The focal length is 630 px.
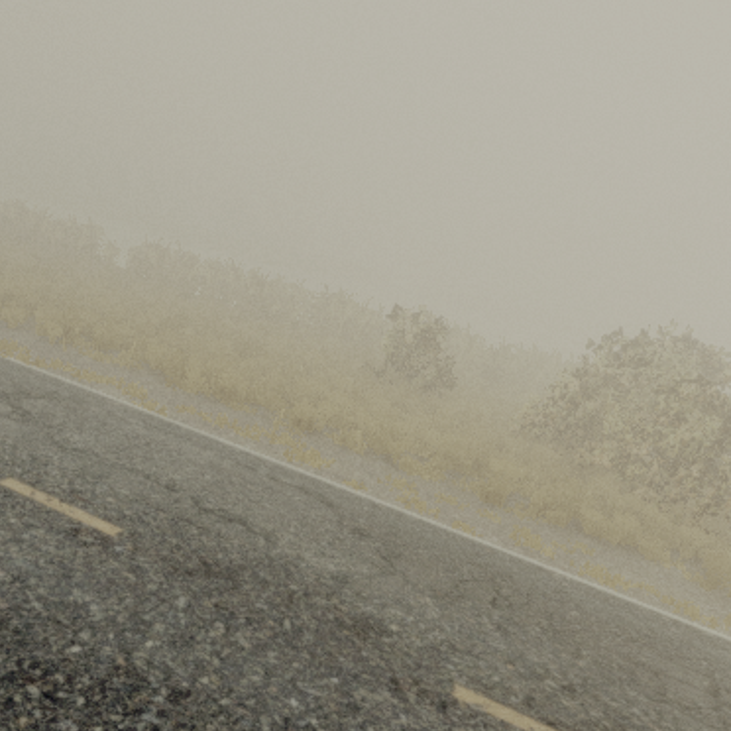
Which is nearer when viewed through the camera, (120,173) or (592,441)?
(592,441)

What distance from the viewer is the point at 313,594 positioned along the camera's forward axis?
590 cm

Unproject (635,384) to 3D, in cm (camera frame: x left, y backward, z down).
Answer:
(-588, -1415, 48)

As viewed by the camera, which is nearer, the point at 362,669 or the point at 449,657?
the point at 362,669

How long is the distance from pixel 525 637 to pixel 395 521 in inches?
99.4

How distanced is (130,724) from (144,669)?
51 centimetres

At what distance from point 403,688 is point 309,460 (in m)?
5.37

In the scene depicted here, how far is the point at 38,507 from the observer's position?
6037 mm

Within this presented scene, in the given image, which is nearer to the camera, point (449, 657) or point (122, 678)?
point (122, 678)

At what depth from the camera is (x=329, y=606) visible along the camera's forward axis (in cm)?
577

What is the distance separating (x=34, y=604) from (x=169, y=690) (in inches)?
54.3

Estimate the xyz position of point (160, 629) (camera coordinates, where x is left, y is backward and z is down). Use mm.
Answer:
(1650, -4793, 2127)

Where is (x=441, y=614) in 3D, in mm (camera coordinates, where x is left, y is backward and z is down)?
(-751, -6209, 2528)

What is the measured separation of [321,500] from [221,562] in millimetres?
2483

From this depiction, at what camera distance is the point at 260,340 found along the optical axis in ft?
60.4

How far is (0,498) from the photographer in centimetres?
603

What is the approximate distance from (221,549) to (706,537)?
8.41 meters

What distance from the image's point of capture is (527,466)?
12.2 meters

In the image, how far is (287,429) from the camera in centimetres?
1155

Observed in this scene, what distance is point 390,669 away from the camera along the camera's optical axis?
510 centimetres

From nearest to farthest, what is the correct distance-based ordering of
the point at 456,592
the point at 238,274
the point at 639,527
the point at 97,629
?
the point at 97,629
the point at 456,592
the point at 639,527
the point at 238,274

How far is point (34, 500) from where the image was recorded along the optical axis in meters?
6.16

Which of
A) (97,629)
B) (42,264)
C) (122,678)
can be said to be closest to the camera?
(122,678)
